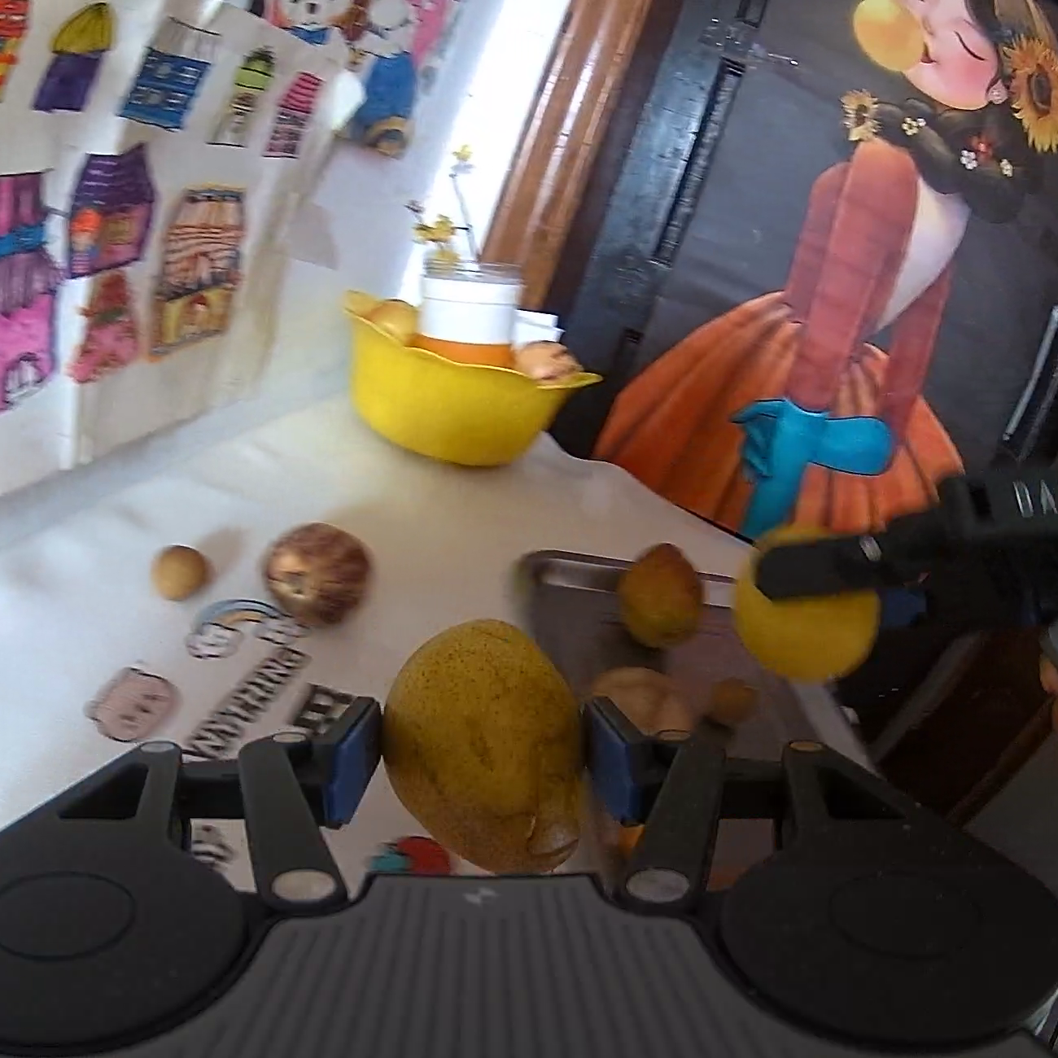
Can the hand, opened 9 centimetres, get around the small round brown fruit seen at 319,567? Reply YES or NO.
YES
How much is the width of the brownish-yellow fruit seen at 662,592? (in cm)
5.3
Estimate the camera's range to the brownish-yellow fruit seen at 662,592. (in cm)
32.8
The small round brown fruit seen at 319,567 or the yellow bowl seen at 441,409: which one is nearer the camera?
small round brown fruit
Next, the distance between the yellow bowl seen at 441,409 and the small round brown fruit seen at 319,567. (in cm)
20.8
